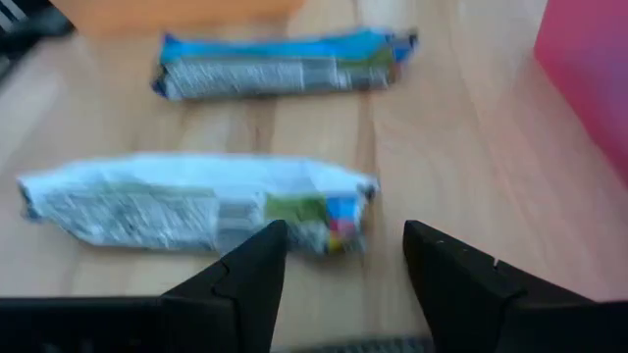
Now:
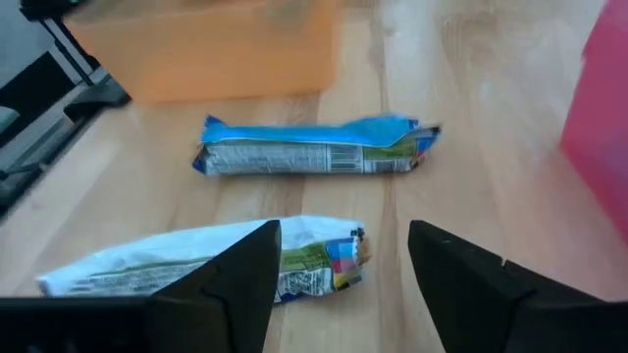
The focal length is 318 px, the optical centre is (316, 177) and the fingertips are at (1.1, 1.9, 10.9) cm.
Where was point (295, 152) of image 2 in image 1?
[265, 69]
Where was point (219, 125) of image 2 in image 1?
[179, 42]
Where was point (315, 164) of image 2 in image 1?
[287, 80]
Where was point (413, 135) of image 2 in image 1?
[390, 48]
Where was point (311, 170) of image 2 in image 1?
[283, 86]
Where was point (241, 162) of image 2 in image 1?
[206, 81]
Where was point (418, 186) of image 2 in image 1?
[396, 100]
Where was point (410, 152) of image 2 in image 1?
[387, 65]
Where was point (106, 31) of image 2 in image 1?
out of view
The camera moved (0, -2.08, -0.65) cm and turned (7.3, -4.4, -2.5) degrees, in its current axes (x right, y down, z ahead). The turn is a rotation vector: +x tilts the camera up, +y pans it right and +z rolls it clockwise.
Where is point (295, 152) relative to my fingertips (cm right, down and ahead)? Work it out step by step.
Match in image 1: (265, 69)
Lens distortion: small
Without the rotation = (265, 69) rotated by (-7.3, 4.4, 2.5) degrees = (295, 112)
Disparity in y = 112 - 152 = -40 px
Pixels from centre = 112 - 177 = -65 px
Depth = (focal length * move down - pixels from centre * move ahead) / disparity = (318 * (-2.08) - (-65) * (-0.65)) / (-40) = (-661.44 - 42.25) / (-40) = -703.69 / (-40) = 17.6 cm
Right of the camera = (x - centre x) * depth / focal length = (295 - 316) * 17.6 / 318 = -1.2 cm
Down from the camera = (y - centre y) * depth / focal length = (152 - 177) * 17.6 / 318 = -1.4 cm
From the fingertips = (right, down, depth) - fingertips = (-1.2, -1.4, 17.6) - (1.1, 1.9, 10.9) = (-2.3, -3.3, 6.7) cm
Is that point where the fingertips would close? no
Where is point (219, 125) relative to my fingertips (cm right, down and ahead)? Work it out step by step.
Match in image 1: (179, 42)
Lens distortion: small
Without the rotation = (179, 42) rotated by (-7.3, 4.4, 2.5) degrees = (217, 86)
Disparity in y = 86 - 125 = -39 px
Pixels from centre = 86 - 177 = -91 px
Depth = (focal length * move down - pixels from centre * move ahead) / disparity = (318 * (-2.08) - (-91) * (-0.65)) / (-39) = (-661.44 - 59.15) / (-39) = -720.59 / (-39) = 18.5 cm
Right of the camera = (x - centre x) * depth / focal length = (219 - 316) * 18.5 / 318 = -5.6 cm
Down from the camera = (y - centre y) * depth / focal length = (125 - 177) * 18.5 / 318 = -3.0 cm
From the fingertips = (right, down, depth) - fingertips = (-5.6, -3.0, 18.5) - (1.1, 1.9, 10.9) = (-6.7, -4.9, 7.6) cm
Is that point where the fingertips would close? no
